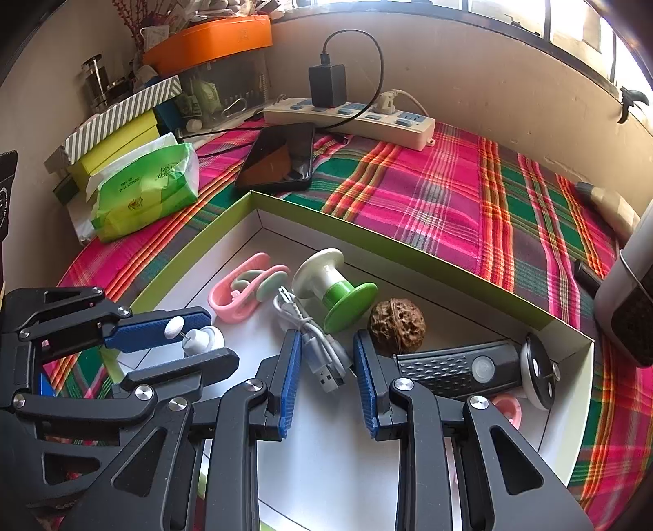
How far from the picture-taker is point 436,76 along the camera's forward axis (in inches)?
11.38

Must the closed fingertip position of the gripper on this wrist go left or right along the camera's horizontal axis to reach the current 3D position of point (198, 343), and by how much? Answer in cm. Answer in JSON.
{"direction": "left", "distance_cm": 6.1}

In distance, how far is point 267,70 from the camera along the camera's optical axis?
15.68 inches

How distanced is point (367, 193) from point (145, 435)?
0.22 meters

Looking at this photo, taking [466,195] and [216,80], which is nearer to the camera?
[466,195]

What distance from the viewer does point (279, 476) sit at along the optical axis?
9.0 cm

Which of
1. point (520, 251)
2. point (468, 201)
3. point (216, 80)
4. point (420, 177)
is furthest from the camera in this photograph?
point (216, 80)

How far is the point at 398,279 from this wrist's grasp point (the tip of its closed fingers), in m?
0.06

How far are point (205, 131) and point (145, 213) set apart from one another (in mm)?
275

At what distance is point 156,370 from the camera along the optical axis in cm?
7.9

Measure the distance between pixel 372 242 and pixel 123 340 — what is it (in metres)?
0.14

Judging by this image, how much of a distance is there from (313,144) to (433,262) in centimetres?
20.6

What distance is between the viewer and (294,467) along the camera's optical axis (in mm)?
93

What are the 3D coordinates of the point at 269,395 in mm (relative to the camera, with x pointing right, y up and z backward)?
(-18, -40, -76)

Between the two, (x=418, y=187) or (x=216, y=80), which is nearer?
(x=418, y=187)

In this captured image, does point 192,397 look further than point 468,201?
No

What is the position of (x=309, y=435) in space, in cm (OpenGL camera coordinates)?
(-0.7, -7.7, -10.3)

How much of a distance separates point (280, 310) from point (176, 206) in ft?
0.55

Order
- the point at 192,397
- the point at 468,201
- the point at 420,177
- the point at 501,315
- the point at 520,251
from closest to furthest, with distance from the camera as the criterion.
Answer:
1. the point at 192,397
2. the point at 501,315
3. the point at 520,251
4. the point at 468,201
5. the point at 420,177

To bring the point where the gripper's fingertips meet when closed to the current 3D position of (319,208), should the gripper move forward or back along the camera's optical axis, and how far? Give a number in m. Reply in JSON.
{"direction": "forward", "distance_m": 0.065}

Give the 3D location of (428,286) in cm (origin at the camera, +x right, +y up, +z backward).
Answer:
(5.8, -0.7, -13.3)

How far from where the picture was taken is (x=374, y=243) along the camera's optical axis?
133 millimetres

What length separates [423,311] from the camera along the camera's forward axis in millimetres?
136

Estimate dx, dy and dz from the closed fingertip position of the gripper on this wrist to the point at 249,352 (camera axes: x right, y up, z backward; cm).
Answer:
(-4.2, -0.7, -0.1)

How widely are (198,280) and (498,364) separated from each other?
0.18m

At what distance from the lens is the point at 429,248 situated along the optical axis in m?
0.17

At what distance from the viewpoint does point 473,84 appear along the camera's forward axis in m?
0.26
